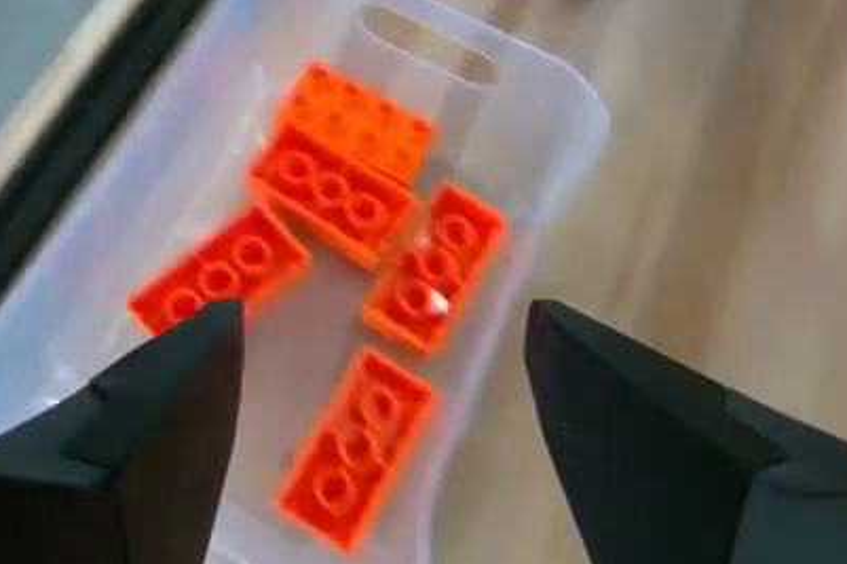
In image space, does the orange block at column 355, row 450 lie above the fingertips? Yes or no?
No.
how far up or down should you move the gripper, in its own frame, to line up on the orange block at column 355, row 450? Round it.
You'd move 0.10 m down.
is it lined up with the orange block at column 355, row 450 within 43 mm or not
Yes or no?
No
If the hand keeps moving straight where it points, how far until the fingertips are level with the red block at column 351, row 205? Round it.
0.16 m more.
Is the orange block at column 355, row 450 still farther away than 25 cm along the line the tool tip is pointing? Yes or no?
No
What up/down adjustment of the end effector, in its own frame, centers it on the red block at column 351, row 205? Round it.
Shift 0.03 m down.
